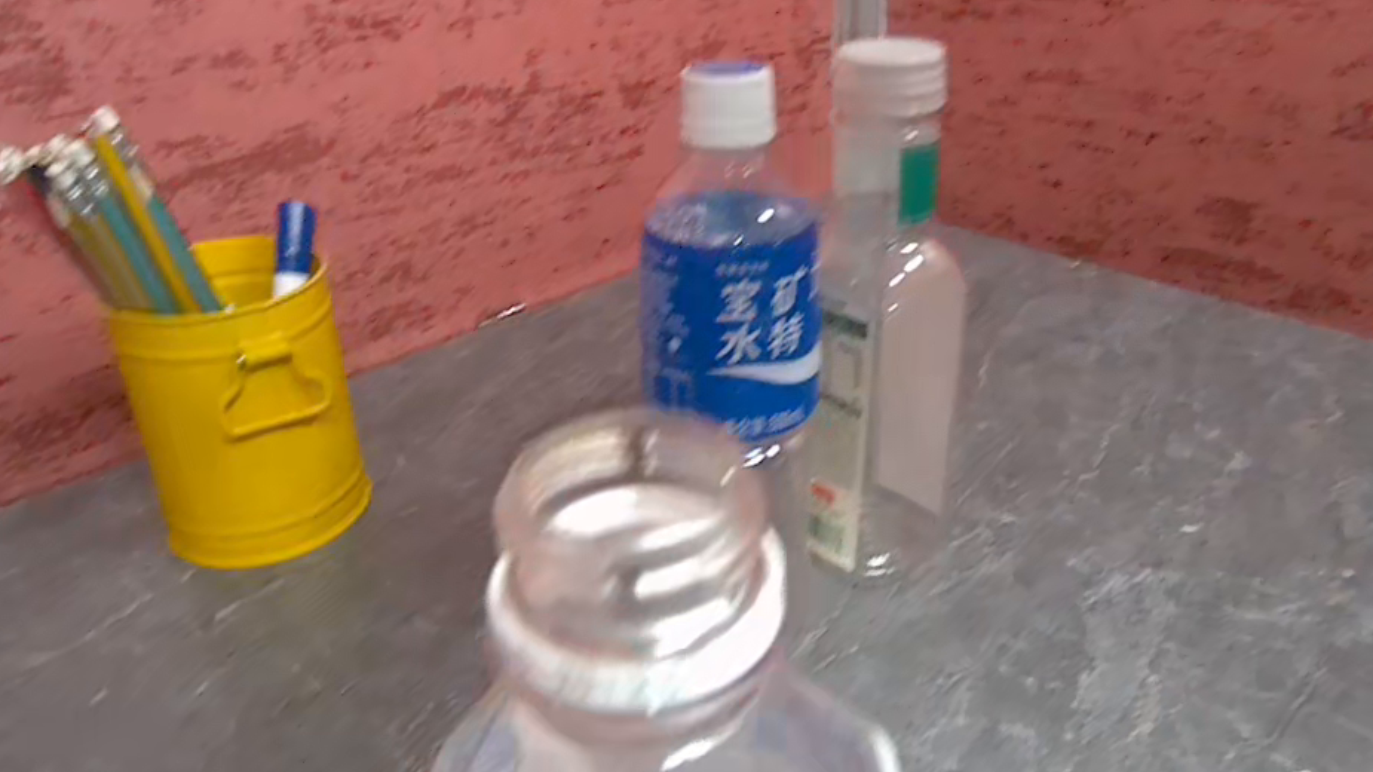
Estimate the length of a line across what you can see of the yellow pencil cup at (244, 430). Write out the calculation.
Real size ~ 14.7 cm
Edges: (205, 244), (272, 562)
Apparent size = sqrt((272 - 205)**2 + (562 - 244)**2) = 325 px
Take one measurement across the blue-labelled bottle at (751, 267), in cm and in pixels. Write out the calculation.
Real size ~ 5.7 cm
Edges: (641, 267), (815, 267)
Apparent size = 815 - 641 = 174 px
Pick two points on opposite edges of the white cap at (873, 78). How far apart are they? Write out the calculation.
Real size ~ 4.0 cm
Edges: (833, 78), (946, 78)
Apparent size = 946 - 833 = 113 px
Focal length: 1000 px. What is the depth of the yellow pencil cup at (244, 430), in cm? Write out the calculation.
Depth = focal length * real size / apparent size = 1000 * 14.7 / 325 = 45.2 cm
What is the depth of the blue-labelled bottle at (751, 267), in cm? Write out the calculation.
Depth = focal length * real size / apparent size = 1000 * 5.7 / 174 = 32.8 cm
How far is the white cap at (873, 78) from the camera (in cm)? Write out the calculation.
Depth = focal length * real size / apparent size = 1000 * 4.0 / 113 = 35.4 cm
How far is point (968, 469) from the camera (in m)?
0.514
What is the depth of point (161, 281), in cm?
39.8
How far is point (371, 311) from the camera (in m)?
0.657
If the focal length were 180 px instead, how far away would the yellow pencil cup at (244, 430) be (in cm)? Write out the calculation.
Depth = focal length * real size / apparent size = 180 * 14.7 / 325 = 8.1 cm
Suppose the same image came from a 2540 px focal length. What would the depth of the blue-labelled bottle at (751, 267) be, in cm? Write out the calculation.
Depth = focal length * real size / apparent size = 2540 * 5.7 / 174 = 83.2 cm
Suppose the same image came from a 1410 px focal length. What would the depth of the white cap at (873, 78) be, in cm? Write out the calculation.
Depth = focal length * real size / apparent size = 1410 * 4.0 / 113 = 49.9 cm
